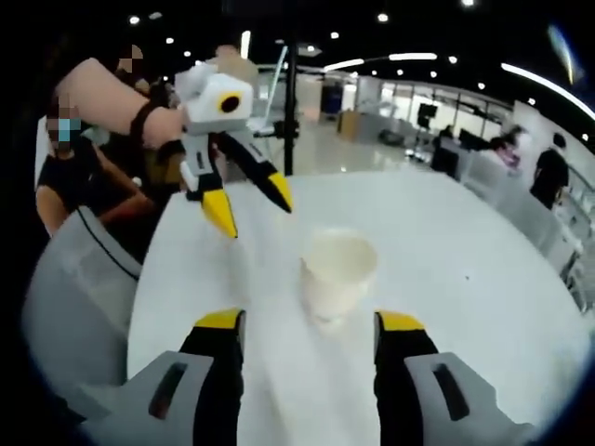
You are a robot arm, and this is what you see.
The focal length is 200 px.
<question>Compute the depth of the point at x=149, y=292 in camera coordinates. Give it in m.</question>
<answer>0.221</answer>
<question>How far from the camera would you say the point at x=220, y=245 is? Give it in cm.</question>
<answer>32.6</answer>
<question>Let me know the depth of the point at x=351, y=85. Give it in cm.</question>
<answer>422.9</answer>
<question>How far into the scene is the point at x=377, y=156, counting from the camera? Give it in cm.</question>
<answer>395.1</answer>
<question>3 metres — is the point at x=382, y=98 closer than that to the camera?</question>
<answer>No</answer>
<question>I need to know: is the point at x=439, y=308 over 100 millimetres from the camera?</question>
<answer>Yes</answer>
